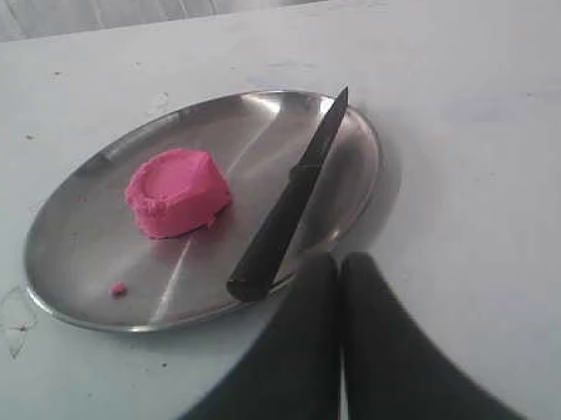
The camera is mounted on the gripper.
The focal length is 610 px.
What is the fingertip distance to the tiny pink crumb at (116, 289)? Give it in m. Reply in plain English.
The separation between the fingertips and the tiny pink crumb at (116, 289) measures 0.314 meters.
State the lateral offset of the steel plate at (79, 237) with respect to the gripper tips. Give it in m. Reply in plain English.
Seen from the wrist camera, the steel plate at (79, 237) is offset from the fingertips by 0.183 meters to the left.
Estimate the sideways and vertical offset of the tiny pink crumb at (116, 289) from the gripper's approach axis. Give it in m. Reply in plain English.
In the gripper's frame, pointing the fingers straight at the tiny pink crumb at (116, 289) calls for a shift of 0.134 meters to the left and 0.157 meters down.
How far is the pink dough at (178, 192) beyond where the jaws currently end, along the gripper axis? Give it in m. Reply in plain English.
Looking down the gripper's axis, the fingertips are behind the pink dough at (178, 192) by 0.285 meters.
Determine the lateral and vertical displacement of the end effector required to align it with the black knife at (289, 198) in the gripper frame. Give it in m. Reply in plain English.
To center the black knife at (289, 198) on the tool axis, the gripper moves 0.023 meters to the left and 0.101 meters down.
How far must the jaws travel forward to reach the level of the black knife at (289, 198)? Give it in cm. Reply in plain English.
The along-axis distance from the fingertips to the black knife at (289, 198) works out to 25.3 centimeters.
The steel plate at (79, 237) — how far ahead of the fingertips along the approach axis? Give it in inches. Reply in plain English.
The gripper's remaining advance to be level with the steel plate at (79, 237) is 12.1 inches.
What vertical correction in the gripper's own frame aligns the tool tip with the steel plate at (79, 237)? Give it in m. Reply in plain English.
For the arm to point straight at the steel plate at (79, 237), its up/down shift in the gripper's frame is 0.158 meters down.
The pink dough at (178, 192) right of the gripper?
no
